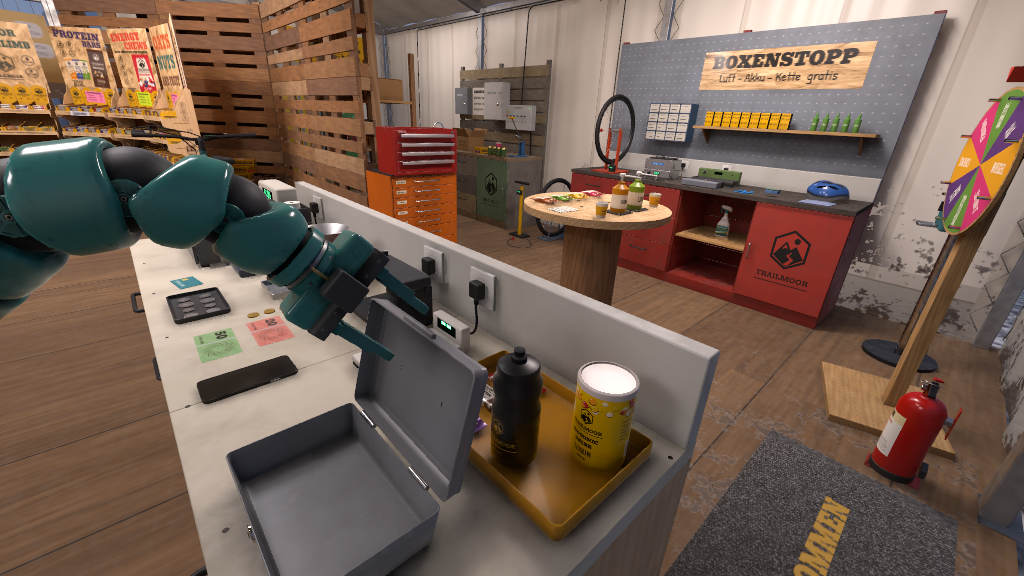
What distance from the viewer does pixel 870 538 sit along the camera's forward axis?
1.485 metres

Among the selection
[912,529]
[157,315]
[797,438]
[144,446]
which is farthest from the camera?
[797,438]

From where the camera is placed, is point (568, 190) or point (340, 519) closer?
point (340, 519)

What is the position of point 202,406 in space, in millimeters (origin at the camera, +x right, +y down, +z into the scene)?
(-519, 199, 690)

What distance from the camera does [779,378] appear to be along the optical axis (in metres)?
2.420

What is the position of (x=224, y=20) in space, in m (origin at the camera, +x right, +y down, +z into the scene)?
(-3.462, -3.221, 4.952)

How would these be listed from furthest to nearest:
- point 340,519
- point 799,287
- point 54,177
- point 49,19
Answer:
point 49,19 → point 799,287 → point 340,519 → point 54,177

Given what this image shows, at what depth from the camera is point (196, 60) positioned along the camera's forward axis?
4926mm

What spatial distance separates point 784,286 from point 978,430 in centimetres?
129.2

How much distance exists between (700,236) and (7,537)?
4.199 metres

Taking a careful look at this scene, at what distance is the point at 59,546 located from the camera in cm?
133.4

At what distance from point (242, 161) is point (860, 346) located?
20.901 feet

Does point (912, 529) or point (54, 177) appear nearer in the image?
point (54, 177)

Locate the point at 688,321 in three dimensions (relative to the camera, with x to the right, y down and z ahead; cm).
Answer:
(131.7, 25.0, 306.8)

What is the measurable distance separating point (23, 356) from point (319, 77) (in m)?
3.008

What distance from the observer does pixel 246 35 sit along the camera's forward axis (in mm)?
5004

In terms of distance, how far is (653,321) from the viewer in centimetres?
304.2

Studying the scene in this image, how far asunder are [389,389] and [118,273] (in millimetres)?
4190

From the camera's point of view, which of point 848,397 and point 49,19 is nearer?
point 848,397

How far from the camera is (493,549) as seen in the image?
485mm

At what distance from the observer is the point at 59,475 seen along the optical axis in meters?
1.583

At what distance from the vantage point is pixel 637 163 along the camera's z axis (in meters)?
4.343

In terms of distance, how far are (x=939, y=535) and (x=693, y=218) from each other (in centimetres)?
279.2
